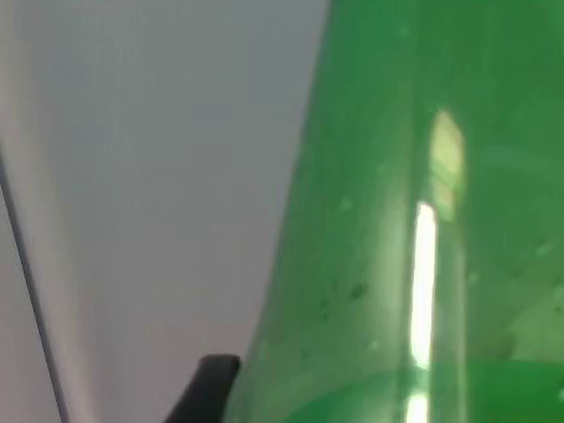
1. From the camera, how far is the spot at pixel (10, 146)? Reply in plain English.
From the viewpoint of this photo, the spot at pixel (10, 146) is 26 cm away.
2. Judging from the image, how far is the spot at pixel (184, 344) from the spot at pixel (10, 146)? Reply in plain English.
The actual distance between the spot at pixel (184, 344) and the spot at pixel (10, 146) is close to 11 cm.
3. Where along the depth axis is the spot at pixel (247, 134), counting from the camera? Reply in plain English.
Along the camera's viewing axis, the spot at pixel (247, 134) is 33 cm out.
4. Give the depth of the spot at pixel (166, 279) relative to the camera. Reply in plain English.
The camera sees the spot at pixel (166, 279) at a depth of 31 cm.
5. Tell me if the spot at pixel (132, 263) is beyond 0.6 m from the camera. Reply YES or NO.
NO
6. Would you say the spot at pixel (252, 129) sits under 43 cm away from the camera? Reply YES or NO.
YES
